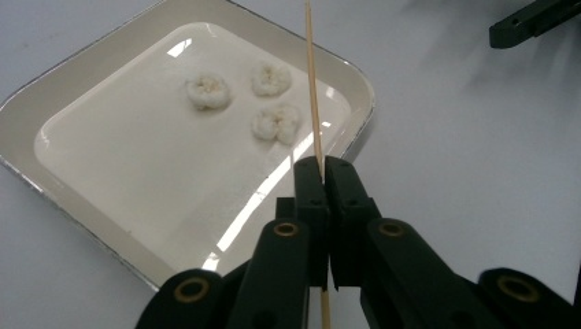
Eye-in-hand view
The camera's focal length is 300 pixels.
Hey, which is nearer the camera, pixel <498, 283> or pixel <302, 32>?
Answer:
Pixel <498, 283>
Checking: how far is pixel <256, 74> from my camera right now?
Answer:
7.0 in
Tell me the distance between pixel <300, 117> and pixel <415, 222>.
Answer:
3.3 in
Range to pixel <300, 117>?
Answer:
6.8 in
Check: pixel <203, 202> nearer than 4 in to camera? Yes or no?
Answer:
No
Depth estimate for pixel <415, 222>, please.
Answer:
6.0 in
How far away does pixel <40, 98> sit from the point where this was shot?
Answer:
6.0 in
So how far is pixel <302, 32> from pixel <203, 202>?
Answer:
5.6 in
